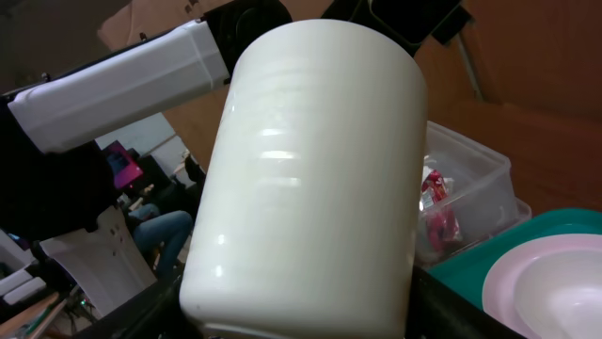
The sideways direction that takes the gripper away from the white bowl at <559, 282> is left.
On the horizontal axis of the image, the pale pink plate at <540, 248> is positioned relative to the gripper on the right.
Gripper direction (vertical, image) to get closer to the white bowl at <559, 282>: down.
